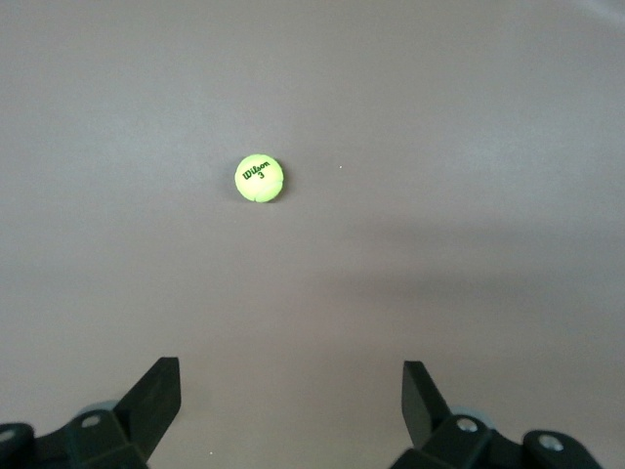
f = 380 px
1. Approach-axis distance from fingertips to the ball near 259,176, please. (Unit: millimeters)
375
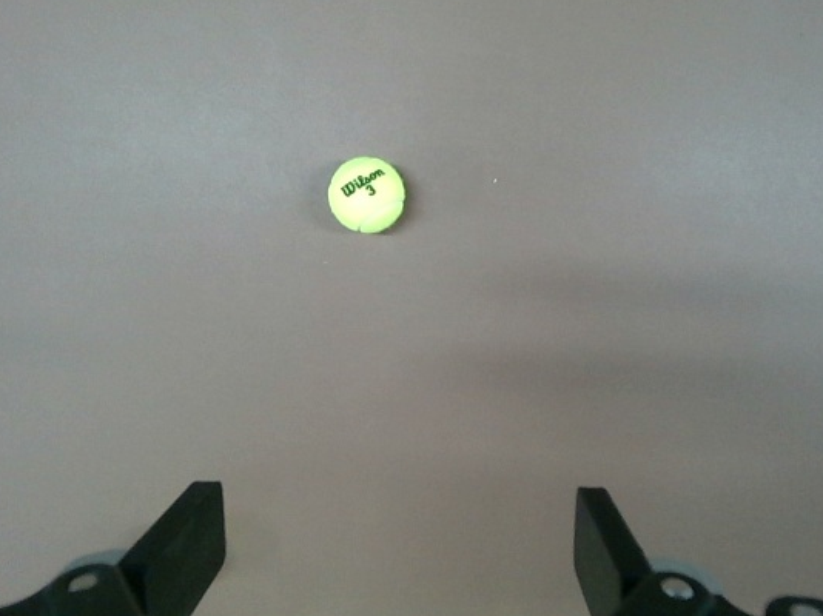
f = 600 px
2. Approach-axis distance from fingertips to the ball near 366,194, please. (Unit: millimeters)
371
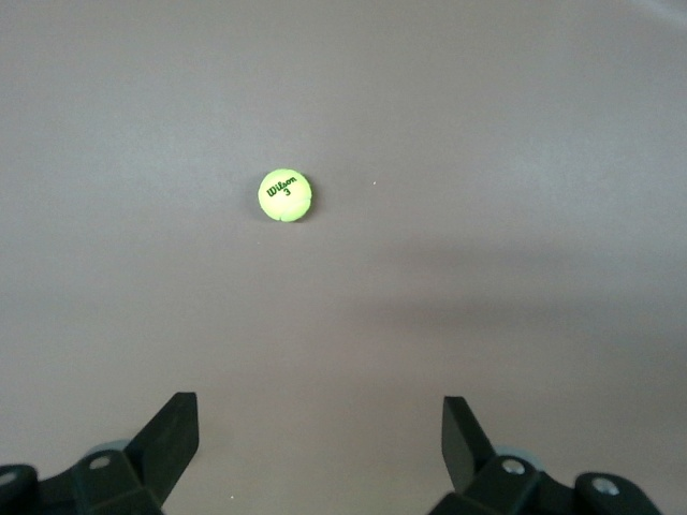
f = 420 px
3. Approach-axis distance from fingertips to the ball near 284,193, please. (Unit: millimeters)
374
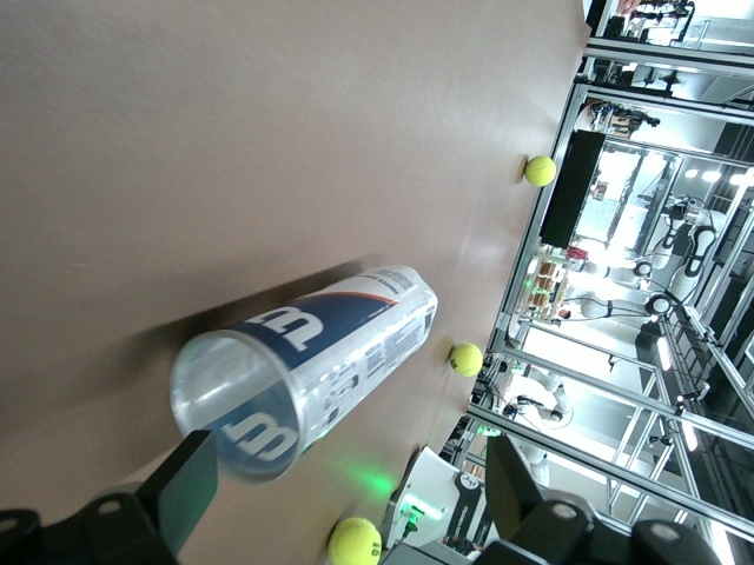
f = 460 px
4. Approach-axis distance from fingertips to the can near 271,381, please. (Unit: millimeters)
55
